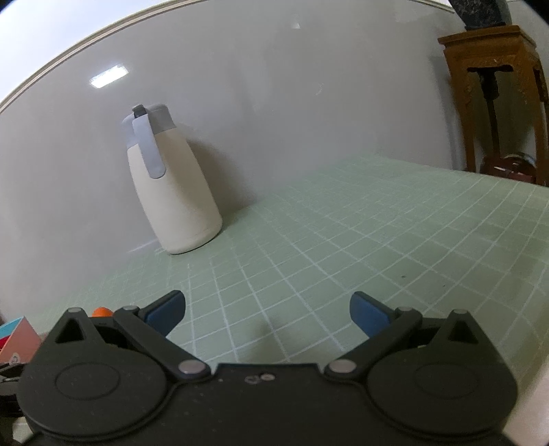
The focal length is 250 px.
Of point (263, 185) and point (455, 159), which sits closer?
point (263, 185)

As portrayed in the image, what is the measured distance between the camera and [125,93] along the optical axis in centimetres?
42.4

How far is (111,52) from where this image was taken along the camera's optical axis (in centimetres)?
38.1

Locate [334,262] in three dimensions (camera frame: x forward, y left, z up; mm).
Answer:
(262, -70, -30)

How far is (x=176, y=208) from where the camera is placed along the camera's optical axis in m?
0.398

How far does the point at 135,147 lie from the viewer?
1.191ft

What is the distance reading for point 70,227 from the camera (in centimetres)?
46.9

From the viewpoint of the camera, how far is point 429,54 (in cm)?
56.8

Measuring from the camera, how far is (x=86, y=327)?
0.213 feet

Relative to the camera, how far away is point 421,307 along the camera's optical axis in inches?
6.32

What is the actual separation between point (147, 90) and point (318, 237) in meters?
0.458

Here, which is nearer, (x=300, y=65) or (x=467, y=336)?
(x=467, y=336)

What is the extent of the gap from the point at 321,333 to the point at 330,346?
1.6cm

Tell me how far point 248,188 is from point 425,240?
0.400m

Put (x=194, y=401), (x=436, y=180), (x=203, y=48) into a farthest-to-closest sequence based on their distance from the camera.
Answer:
(x=203, y=48) → (x=436, y=180) → (x=194, y=401)

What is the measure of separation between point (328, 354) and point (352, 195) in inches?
12.27

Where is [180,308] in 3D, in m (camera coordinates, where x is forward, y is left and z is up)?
(0.121, 0.044, -0.038)
